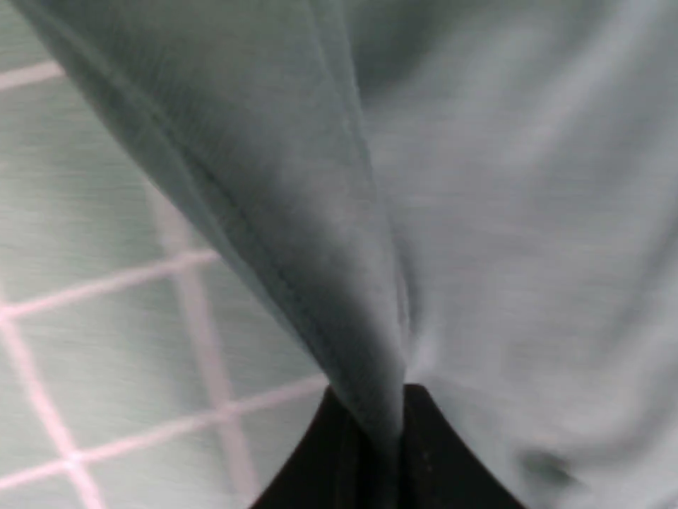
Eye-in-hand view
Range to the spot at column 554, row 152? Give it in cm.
About 14.1 cm from the camera.
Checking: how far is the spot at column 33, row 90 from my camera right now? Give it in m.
0.122 m, roughly.
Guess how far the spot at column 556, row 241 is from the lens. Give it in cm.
15.3 cm from the camera.
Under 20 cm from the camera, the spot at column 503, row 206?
Yes
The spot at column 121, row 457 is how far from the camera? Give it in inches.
It's about 6.9 in away.
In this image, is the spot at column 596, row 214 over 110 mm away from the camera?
Yes
